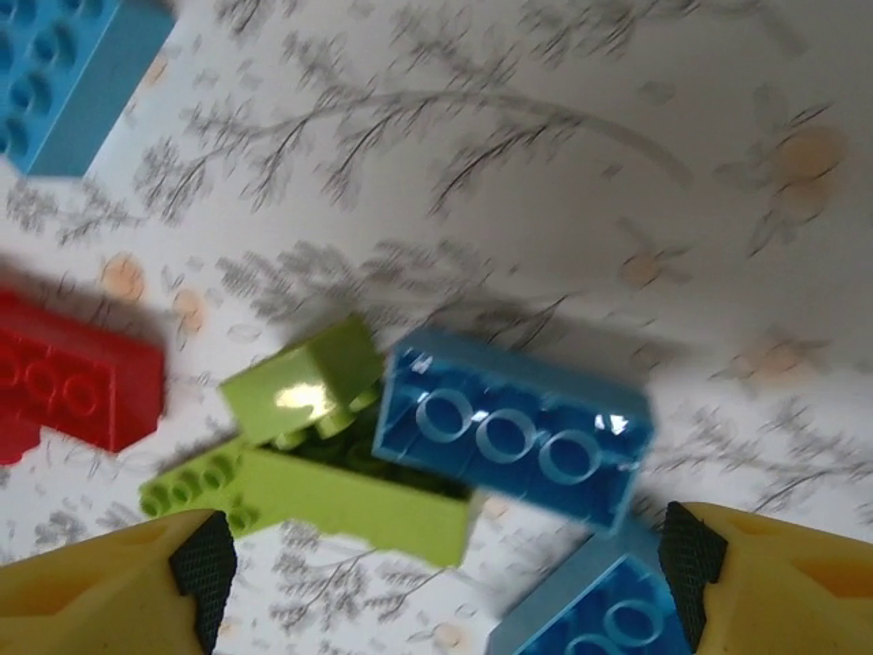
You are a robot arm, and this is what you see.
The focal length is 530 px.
Operator: From the camera's view, does putting your hand on the left side of the blue lego at (483,415) and pushing move the blue lego at (483,415) toward the red lego at (83,381)?
Robot: no
Operator: With y measured upward from the image's bottom edge, is the y of the blue brick at (604,603) less than the y of the red lego at (83,381)?
Robot: yes
Operator: Working rightmost-first in the camera view, which should be grasped before the other, the blue lego at (483,415) or the red lego at (83,381)?
Robot: the blue lego
